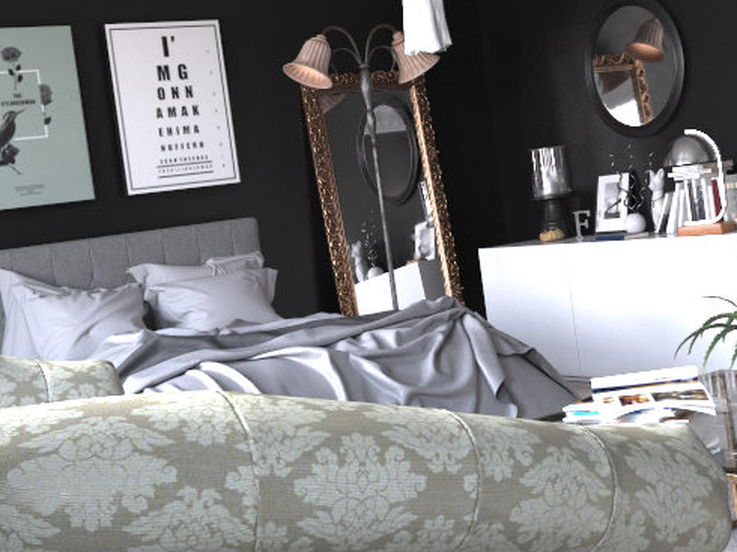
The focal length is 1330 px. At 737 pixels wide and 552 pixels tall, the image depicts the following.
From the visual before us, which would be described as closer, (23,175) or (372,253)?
(23,175)

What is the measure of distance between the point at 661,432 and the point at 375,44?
7565 millimetres

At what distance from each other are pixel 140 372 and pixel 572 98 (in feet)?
13.6

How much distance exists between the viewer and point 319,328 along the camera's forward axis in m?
6.46

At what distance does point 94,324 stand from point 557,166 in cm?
329

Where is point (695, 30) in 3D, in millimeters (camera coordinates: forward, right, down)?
(7912, 1977, -1483)

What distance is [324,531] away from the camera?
1.60 meters

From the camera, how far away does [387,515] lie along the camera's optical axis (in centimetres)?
162

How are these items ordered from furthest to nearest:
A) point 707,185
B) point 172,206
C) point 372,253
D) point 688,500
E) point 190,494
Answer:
1. point 372,253
2. point 172,206
3. point 707,185
4. point 688,500
5. point 190,494

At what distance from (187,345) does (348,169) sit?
306cm

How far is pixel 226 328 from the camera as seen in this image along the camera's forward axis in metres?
7.00

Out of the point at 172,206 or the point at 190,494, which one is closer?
the point at 190,494

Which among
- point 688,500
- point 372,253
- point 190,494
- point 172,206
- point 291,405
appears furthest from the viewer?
point 372,253

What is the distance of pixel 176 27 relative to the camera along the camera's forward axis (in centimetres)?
847

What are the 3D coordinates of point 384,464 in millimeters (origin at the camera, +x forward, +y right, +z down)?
(1620, 20, 227)

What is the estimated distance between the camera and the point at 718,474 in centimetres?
192

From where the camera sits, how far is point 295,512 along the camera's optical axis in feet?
5.16

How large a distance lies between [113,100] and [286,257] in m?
1.54

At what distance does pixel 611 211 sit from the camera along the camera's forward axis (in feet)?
28.5

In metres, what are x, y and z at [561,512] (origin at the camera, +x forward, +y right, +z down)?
(1.73, 0.25, 0.31)

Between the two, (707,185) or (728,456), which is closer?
(728,456)

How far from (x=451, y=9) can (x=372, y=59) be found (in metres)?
0.80

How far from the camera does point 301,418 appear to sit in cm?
163
